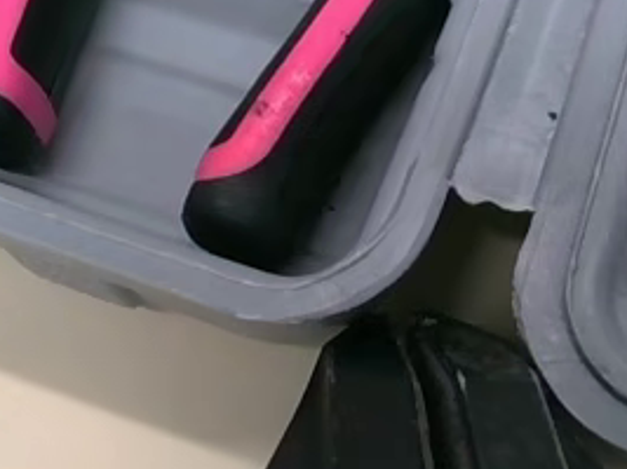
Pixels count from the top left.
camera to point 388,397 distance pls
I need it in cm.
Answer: 8.0 cm
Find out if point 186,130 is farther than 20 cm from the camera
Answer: no
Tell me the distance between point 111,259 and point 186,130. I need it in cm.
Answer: 2.2 cm
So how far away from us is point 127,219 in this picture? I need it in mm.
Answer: 99 mm
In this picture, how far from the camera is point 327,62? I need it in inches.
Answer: 3.6 in
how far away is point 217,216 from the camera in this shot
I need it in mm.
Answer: 88 mm
